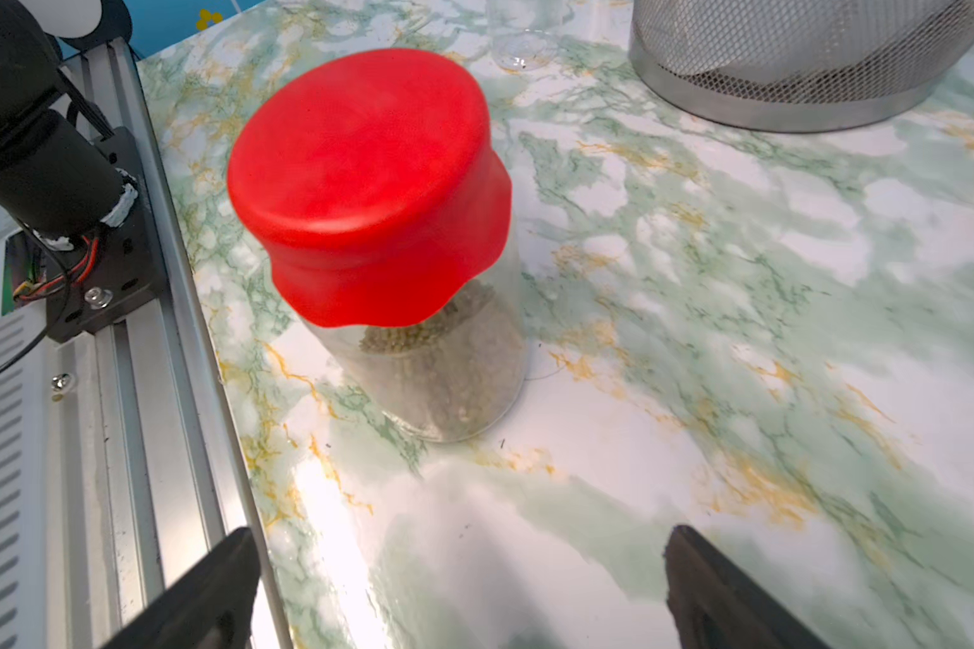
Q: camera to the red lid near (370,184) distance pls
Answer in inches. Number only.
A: 3.5
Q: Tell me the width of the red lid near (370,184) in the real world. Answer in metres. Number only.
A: 0.056
